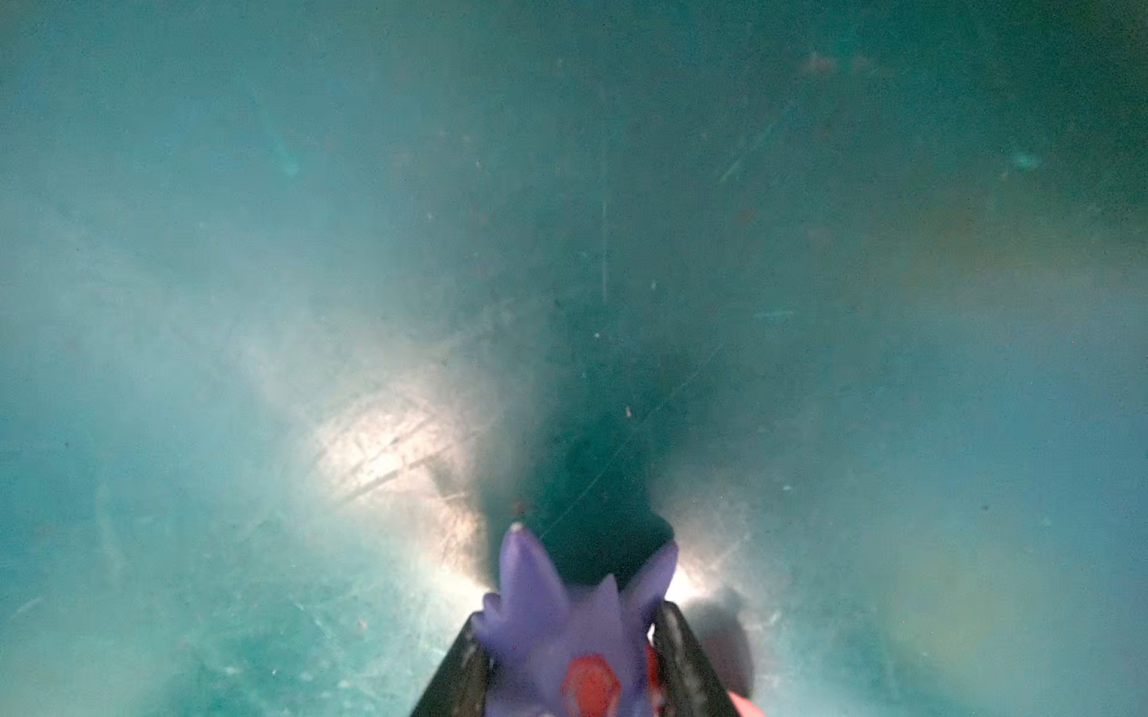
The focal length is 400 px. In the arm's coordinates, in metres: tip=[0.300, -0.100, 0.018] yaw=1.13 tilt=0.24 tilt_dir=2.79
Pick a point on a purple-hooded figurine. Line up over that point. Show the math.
Purple-hooded figurine: pixel (560, 619)
Going straight down, the gripper lands at: (561, 629)
Error right in the image ~ 0.000 m
Error up in the image ~ 0.008 m
Image right, in the arm's axes = (cos(yaw), sin(yaw)) = (cos(1.13), sin(1.13)) = (0.427, 0.904)
Image up, in the arm's axes = (-sin(yaw), cos(yaw)) = (-0.904, 0.427)
Move = error right * image right + error up * image up = 0.000 * (0.427, 0.904) + 0.008 * (-0.904, 0.427) = (-0.007, 0.003) m
Target = tip + move = (0.300, -0.100) + (-0.007, 0.003) = (0.293, -0.097) m
Distance to move = sqrt((-0.007)**2 + 0.003**2) = 0.008 m
Already lined up (within 0.02 m)? 0.008 < 0.02, so yes
